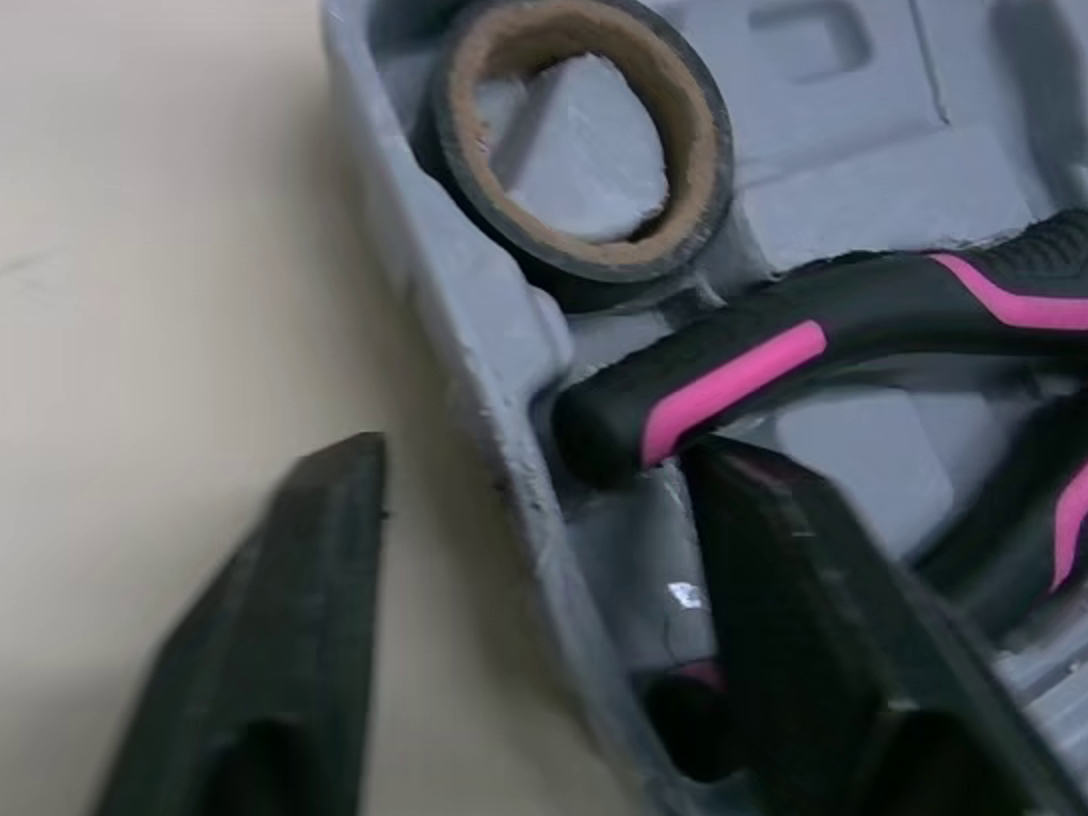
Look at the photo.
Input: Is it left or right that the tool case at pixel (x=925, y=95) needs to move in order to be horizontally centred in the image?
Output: Left.
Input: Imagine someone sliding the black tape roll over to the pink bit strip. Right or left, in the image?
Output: Right.
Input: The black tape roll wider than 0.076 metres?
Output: No.
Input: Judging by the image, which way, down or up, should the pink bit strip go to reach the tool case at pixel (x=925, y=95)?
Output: Up.
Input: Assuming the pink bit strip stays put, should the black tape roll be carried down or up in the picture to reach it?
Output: Down.
